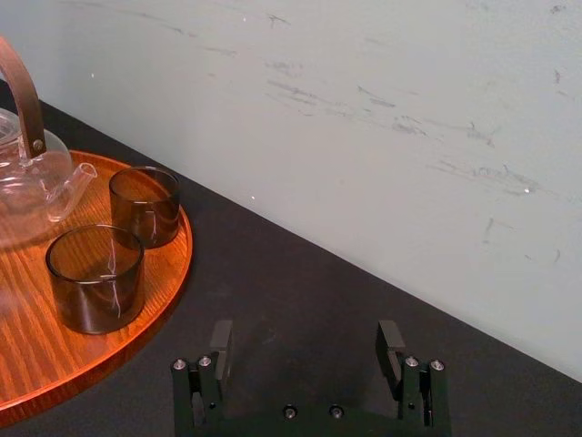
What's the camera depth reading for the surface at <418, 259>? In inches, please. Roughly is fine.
I'd estimate 15 inches.

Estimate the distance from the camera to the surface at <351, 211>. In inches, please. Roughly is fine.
About 16 inches.

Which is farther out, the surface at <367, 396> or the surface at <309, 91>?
It's the surface at <309, 91>.

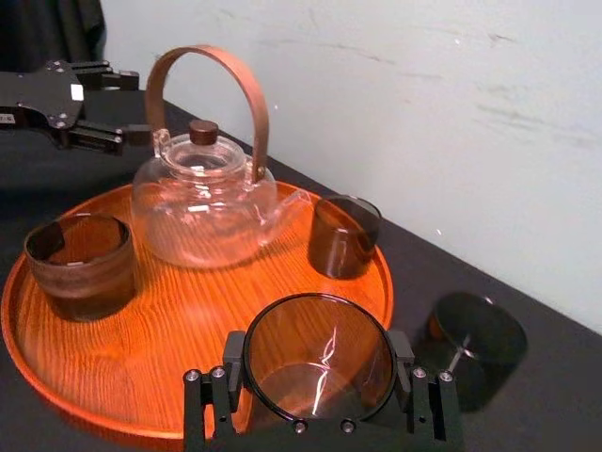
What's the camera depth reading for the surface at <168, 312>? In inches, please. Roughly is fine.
I'd estimate 12 inches.

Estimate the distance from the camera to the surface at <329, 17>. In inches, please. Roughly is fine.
About 18 inches.

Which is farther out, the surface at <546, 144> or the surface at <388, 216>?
It's the surface at <388, 216>.

